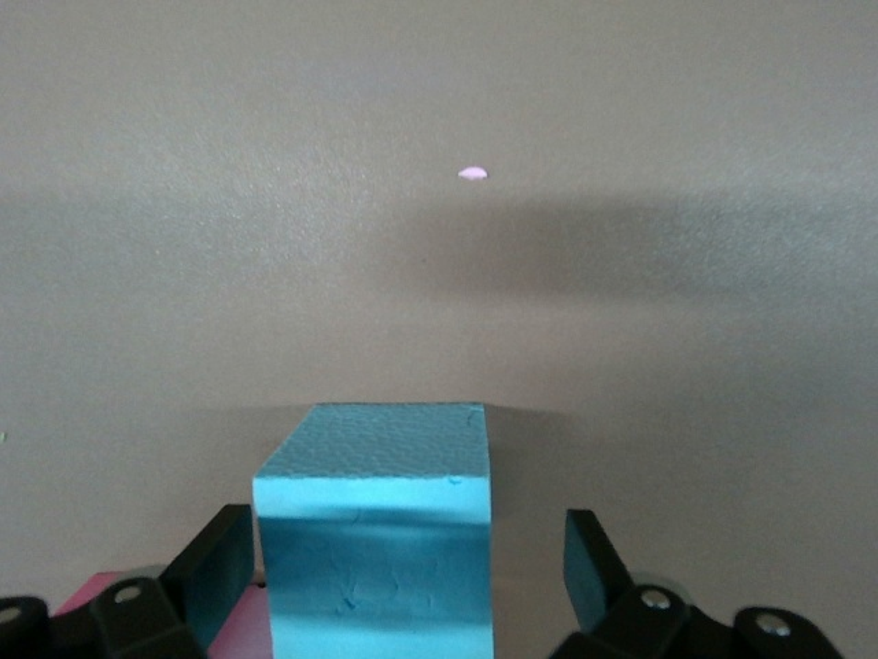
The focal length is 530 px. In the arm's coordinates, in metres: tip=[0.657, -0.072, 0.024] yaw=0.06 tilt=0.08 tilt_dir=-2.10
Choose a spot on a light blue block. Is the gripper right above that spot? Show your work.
Light blue block: at (373, 537)
Spot straight below the gripper: (409, 536)
Error right in the picture ≈ -0.005 m
Error up in the picture ≈ 0.017 m
Picture right, in the arm's axes = (cos(yaw), sin(yaw)) = (cos(0.06), sin(0.06)) = (0.998, 0.060)
Picture up, in the arm's axes = (-sin(yaw), cos(yaw)) = (-0.060, 0.998)
Move = error right × picture right + error up × picture up = -0.005 × (0.998, 0.060) + 0.017 × (-0.060, 0.998) = (-0.006, 0.017) m
Target = tip + move = (0.657, -0.072) + (-0.006, 0.017) = (0.651, -0.055) m
Length of the move = √((-0.006)² + 0.017²) = 0.018 m
Lined up (within 0.02 m)? 0.018 < 0.02, so yes
